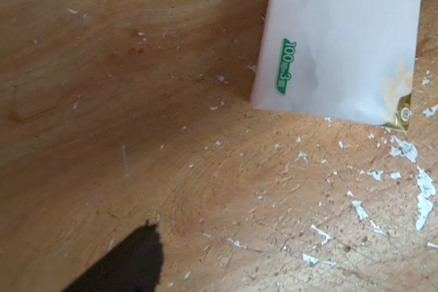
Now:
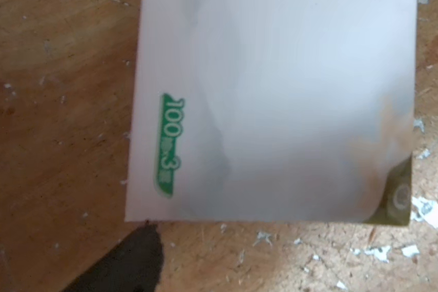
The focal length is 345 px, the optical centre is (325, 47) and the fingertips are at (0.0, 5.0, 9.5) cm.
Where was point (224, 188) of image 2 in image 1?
[313, 94]
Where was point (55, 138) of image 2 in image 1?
[169, 73]
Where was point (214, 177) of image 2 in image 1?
[308, 87]
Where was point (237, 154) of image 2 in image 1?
[322, 76]
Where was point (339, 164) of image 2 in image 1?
[375, 89]
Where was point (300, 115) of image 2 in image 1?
[357, 60]
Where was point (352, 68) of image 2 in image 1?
[384, 39]
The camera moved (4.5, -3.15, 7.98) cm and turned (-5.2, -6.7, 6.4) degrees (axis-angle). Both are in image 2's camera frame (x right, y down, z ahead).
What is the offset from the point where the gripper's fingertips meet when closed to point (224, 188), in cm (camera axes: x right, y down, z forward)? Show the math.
In image 1: (313, 94)
Lens distortion: small
Without the rotation = (313, 94) rotated by (5.2, 6.7, -6.4) degrees = (357, 61)
Disparity in x = 357 - 224 = 133 px
Pixels from centre = 357 - 325 = 32 px
Depth = (focal length × move right - pixels from centre × move ahead) / disparity = (345 × 4.5 - 32 × 7.98) / 133 = (1552.5 - 255.36) / 133 = 1297.14 / 133 = 9.8 cm
Right of the camera ≈ -2.9 cm
Down from the camera ≈ 3.8 cm
Offset = (right, down, depth) - fingertips = (-2.9, 3.8, 9.8) - (0.0, 5.0, 9.5) = (-2.9, -1.2, 0.3) cm
Is that point where the fingertips would close? maybe
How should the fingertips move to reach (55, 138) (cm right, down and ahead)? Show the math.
In image 1: (169, 73)
Lens distortion: small
Without the rotation = (169, 73) rotated by (5.2, 6.7, -6.4) degrees = (218, 55)
Disparity in x = 218 - 55 = 163 px
Pixels from centre = 218 - 325 = -107 px
Depth = (focal length × move right - pixels from centre × move ahead) / disparity = (345 × 4.5 - (-107) × 7.98) / 163 = (1552.5 - (-853.86)) / 163 = 2406.36 / 163 = 14.8 cm
Right of the camera ≈ -11.7 cm
Down from the camera ≈ 3.7 cm
Offset = (right, down, depth) - fingertips = (-11.7, 3.7, 14.8) - (0.0, 5.0, 9.5) = (-11.7, -1.3, 5.3) cm
Is that point where the fingertips would close? no
